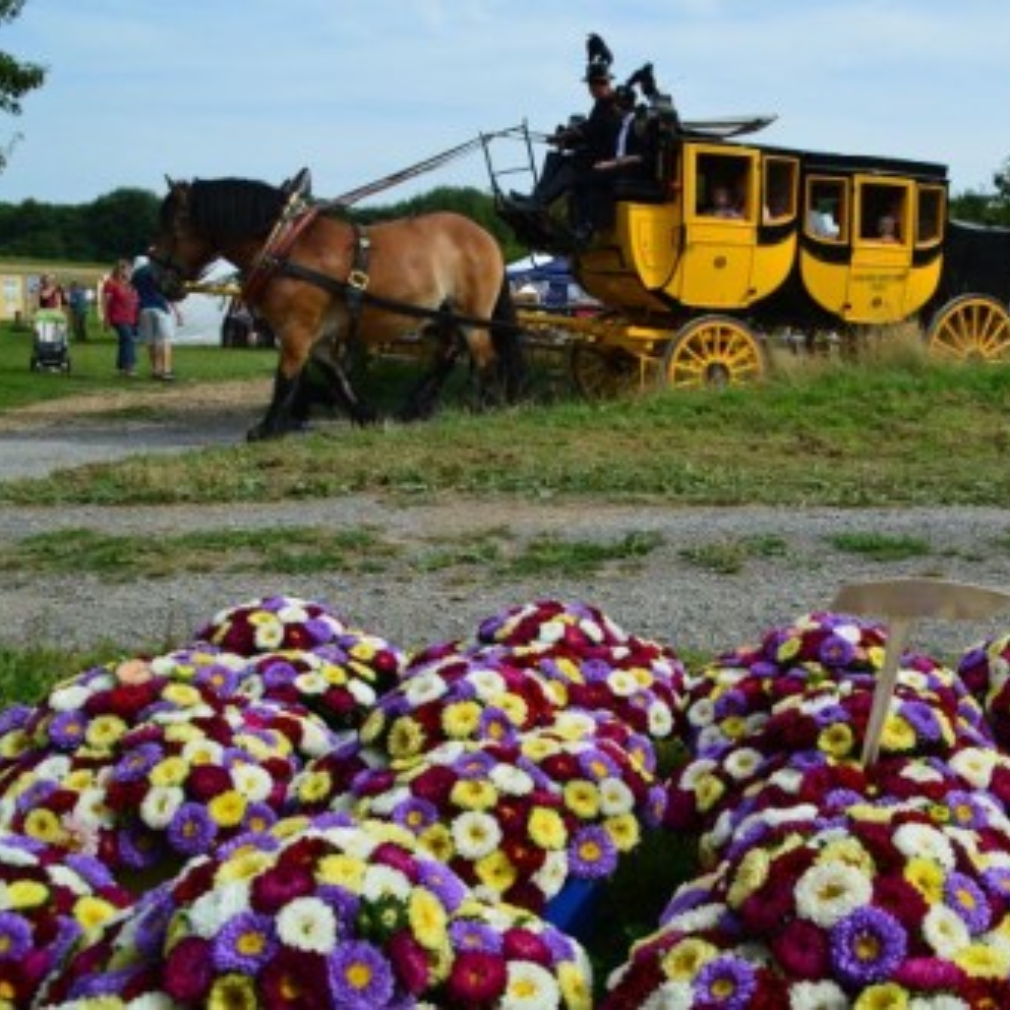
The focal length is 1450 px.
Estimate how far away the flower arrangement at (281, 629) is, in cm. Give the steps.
Edge pixels: (194, 640), (347, 625)
Real size ≈ 36.1 cm
Size in pixels = √((347 - 194)² + (640 - 625)²) = 154 px
Depth = focal length × real size / size in pixels = 1450 × 36.1 / 154 = 339.9 cm
